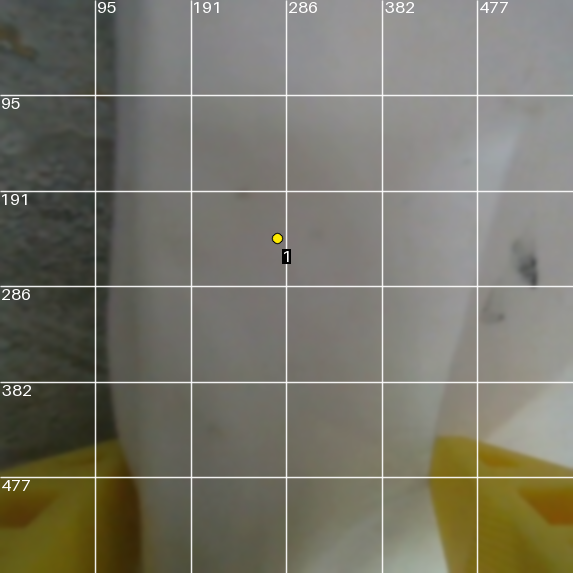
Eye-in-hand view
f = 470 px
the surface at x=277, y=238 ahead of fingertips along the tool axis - 2.1 centimeters
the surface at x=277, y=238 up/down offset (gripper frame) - up: 3.9 centimeters
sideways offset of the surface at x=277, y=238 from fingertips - left: 0.3 centimeters
